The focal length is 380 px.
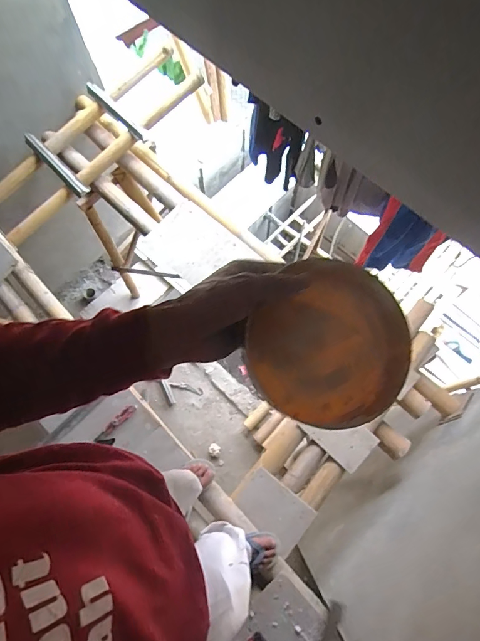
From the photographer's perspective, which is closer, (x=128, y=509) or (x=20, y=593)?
(x=20, y=593)

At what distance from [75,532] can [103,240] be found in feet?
7.530

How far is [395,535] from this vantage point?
1238mm

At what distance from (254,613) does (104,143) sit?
213.3cm

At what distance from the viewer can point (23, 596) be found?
229 millimetres

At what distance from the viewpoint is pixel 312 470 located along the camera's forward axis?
139.7 centimetres

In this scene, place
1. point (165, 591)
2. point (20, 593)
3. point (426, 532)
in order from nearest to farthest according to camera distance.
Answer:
point (20, 593) < point (165, 591) < point (426, 532)

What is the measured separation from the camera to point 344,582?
4.017 feet

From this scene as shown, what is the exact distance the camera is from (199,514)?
126.9 centimetres

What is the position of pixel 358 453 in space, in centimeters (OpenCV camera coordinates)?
(42.5, 47.5, 137.6)

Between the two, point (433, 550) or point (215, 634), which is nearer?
point (215, 634)

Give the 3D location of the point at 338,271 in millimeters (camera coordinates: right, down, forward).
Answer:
(89, -44, 346)

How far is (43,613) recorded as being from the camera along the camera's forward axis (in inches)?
9.29

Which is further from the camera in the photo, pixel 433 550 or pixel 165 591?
pixel 433 550

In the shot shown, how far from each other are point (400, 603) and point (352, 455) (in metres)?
0.485

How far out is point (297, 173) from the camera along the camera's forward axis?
1836 mm

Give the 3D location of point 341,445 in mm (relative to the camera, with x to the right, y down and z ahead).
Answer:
(370, 454, 1396)

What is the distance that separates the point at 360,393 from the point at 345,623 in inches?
40.67

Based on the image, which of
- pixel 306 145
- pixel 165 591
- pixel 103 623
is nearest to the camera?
pixel 103 623

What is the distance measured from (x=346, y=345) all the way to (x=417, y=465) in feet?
4.495

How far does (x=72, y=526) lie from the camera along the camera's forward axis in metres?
0.309

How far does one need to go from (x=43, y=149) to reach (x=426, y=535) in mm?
2179

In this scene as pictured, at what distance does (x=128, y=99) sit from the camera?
1.969 meters
